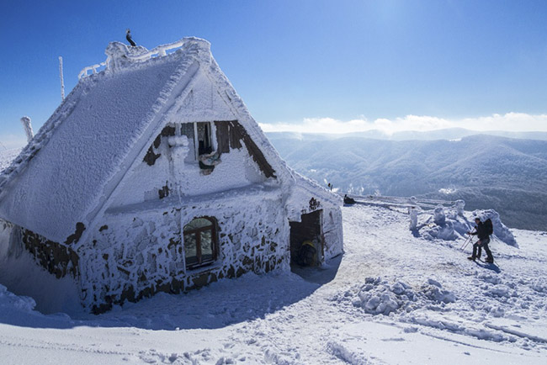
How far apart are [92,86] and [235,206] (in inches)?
283

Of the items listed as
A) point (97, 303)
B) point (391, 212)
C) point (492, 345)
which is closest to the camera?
point (492, 345)

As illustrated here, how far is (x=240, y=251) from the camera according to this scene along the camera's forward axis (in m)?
10.5

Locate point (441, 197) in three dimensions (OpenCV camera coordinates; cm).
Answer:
(3832, 336, 7900)

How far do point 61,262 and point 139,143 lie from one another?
3409 millimetres

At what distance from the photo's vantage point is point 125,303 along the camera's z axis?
833 cm

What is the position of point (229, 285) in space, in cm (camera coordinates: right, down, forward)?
(-126, 295, 989)

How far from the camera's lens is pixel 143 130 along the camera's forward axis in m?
7.97

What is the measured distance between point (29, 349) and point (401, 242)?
51.1 feet

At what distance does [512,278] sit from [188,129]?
34.3ft

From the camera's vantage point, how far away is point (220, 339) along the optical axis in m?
5.91

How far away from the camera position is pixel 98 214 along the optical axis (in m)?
7.61

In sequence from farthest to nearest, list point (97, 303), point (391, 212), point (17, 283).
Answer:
point (391, 212) → point (17, 283) → point (97, 303)

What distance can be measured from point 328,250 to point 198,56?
28.5ft

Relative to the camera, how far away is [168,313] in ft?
24.5

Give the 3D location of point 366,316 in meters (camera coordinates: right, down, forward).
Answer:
(2.09, 3.02, 7.79)

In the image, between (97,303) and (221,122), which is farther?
(221,122)

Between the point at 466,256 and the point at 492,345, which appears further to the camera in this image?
the point at 466,256

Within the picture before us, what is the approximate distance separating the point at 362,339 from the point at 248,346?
6.44 ft

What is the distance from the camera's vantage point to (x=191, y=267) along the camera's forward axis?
384 inches

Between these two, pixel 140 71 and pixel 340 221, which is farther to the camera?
pixel 340 221

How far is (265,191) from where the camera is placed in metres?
10.7

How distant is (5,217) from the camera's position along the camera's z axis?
9.95m
